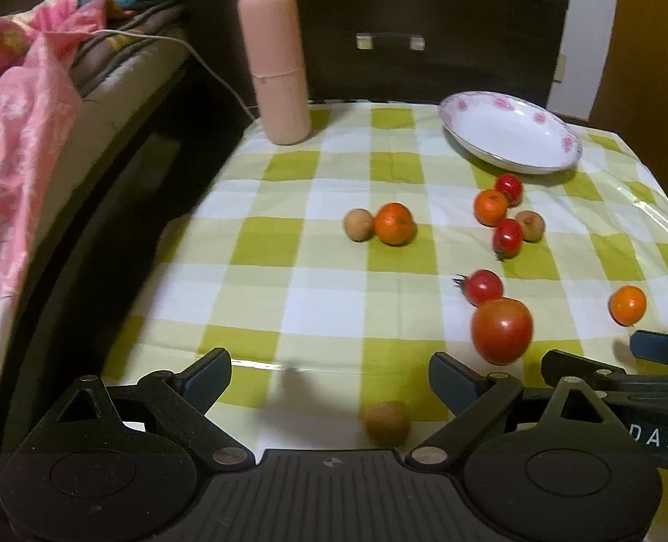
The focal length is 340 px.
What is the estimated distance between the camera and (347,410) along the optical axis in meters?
0.19

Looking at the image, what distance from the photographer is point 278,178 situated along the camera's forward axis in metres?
0.34

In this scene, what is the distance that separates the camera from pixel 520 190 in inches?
11.38

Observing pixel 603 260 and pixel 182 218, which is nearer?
pixel 603 260

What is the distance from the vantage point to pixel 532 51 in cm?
37.2

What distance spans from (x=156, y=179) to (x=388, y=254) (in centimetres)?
27.4

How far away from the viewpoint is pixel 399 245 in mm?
277

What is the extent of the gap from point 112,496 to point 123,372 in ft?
0.69

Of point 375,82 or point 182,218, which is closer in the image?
point 182,218

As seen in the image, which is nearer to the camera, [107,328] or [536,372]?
[536,372]

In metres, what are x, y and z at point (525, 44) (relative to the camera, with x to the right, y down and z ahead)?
(0.290, -0.345, 0.366)

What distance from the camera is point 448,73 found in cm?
42.7

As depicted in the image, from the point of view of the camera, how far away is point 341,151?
0.37 meters

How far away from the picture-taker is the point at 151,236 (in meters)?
0.32

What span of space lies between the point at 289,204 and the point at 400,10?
0.33m

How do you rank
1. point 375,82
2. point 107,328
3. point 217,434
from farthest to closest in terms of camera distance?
1. point 375,82
2. point 107,328
3. point 217,434

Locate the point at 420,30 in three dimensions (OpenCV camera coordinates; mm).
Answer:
(122, -339, 378)

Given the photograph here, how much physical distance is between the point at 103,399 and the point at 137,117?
35.1 centimetres

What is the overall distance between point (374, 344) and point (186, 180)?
0.33 meters

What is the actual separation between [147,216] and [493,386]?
0.35 m

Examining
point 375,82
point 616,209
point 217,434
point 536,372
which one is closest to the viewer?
point 217,434

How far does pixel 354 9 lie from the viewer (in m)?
0.36

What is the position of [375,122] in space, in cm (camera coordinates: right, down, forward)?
(5.5, -19.3, 40.9)
